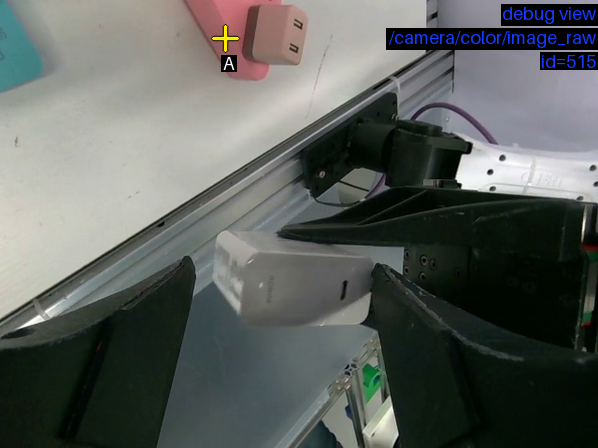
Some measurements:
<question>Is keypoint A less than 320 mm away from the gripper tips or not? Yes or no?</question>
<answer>yes</answer>
